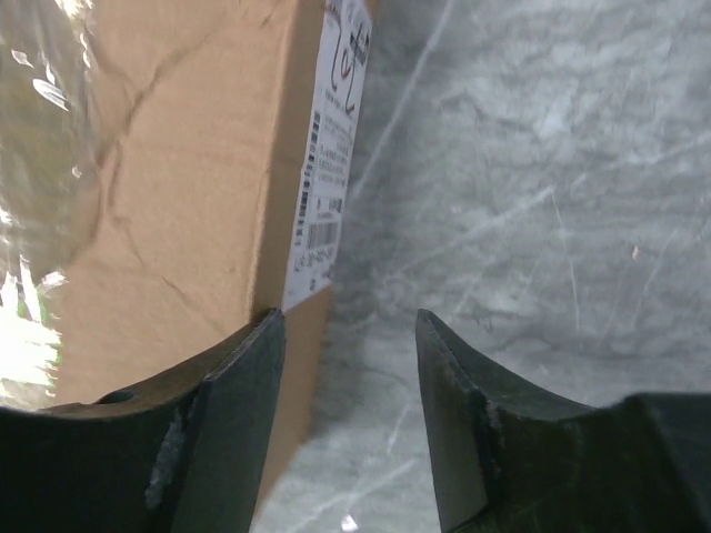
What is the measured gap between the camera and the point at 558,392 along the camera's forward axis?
212mm

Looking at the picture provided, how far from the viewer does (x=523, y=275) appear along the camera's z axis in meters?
0.211

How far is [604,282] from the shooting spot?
0.203 m

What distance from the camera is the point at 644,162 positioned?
0.195 m

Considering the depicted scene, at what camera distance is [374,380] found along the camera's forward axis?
23.3 cm

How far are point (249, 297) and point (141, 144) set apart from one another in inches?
2.51

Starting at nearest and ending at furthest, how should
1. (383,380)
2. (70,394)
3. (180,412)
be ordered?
(180,412) < (70,394) < (383,380)

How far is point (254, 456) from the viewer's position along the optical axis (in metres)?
0.115

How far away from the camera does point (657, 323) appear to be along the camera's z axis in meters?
0.199

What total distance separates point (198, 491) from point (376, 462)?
0.175 m

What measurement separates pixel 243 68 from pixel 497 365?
4.57 inches

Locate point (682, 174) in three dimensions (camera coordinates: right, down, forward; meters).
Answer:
(0.142, -0.040, 0.192)

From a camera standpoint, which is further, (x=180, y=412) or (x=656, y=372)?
(x=656, y=372)

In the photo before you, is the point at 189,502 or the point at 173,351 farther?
the point at 173,351

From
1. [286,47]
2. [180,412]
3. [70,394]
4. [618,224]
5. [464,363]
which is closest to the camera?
[180,412]

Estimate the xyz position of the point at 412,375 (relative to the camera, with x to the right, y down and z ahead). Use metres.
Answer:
(0.025, 0.058, 0.228)

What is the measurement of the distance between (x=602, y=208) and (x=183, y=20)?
18.7cm

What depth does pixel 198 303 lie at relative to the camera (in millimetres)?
150

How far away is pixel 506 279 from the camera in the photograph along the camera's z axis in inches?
8.38

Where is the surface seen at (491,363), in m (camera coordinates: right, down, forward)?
(0.029, 0.022, 0.098)

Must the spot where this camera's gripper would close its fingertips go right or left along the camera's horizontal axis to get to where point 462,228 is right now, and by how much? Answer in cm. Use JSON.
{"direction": "right", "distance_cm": 5.4}

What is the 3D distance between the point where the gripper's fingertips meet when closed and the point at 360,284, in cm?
8.1

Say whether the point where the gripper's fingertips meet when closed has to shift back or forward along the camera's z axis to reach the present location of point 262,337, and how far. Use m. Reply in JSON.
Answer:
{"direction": "back", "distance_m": 0.026}

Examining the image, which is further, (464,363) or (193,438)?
(464,363)

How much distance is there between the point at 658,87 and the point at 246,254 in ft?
0.627

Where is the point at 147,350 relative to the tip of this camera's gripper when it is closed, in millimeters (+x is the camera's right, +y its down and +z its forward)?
(-72, 12, 6)

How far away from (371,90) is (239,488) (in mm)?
186
